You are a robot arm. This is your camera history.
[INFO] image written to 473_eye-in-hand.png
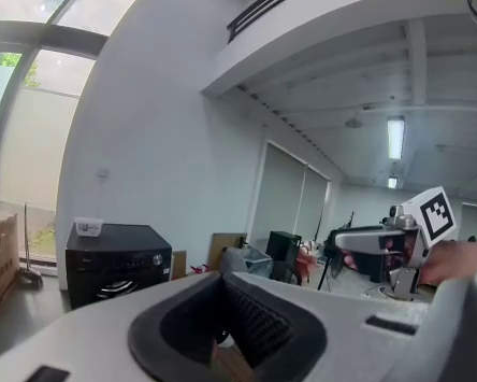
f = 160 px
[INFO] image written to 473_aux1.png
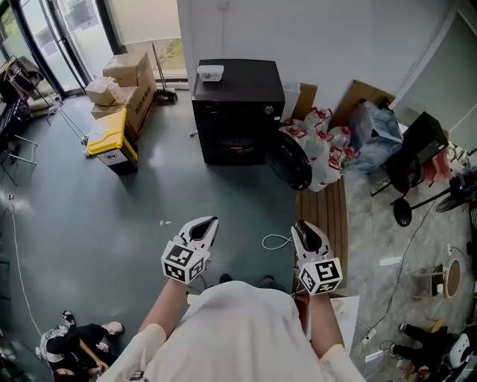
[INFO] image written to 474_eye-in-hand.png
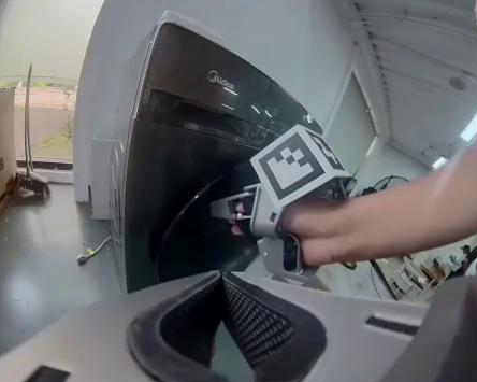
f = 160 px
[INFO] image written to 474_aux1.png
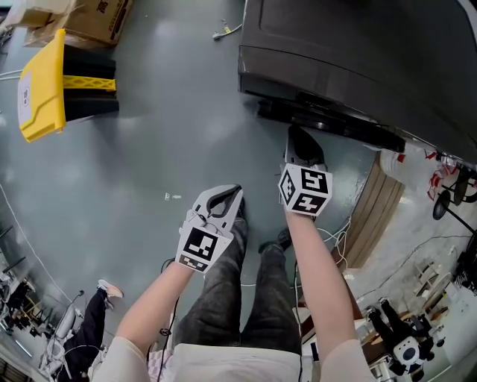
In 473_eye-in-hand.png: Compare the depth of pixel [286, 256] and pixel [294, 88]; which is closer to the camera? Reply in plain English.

Pixel [294, 88] is closer.

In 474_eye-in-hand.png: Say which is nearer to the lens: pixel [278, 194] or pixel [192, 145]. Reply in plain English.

Pixel [278, 194] is nearer the lens.

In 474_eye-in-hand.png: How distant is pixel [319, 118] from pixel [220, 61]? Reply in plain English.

Roughly 6.5 ft in a straight line.

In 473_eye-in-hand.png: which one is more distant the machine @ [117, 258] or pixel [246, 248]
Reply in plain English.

Pixel [246, 248] is more distant.

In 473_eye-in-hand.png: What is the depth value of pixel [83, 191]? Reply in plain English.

It's 3.5 ft away.

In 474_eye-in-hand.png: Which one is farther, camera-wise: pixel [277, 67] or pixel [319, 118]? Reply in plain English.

Farther: pixel [319, 118]

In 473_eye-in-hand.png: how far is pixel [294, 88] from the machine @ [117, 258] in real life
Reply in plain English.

That's roughly 7.7 ft.

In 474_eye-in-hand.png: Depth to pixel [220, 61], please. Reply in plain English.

Roughly 0.7 ft from the viewpoint.

